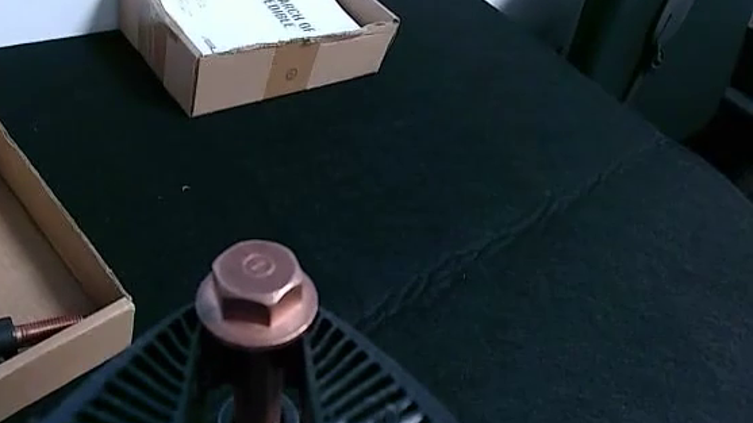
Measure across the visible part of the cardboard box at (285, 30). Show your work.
Actual size ~ 20.0 cm
Endpoints: (133, 43), (397, 21)
Size in pixels = sqrt((397 - 133)**2 + (43 - 21)**2) = 265 px
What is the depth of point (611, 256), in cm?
43.2
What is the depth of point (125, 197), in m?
0.36
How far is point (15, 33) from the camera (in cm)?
41.3
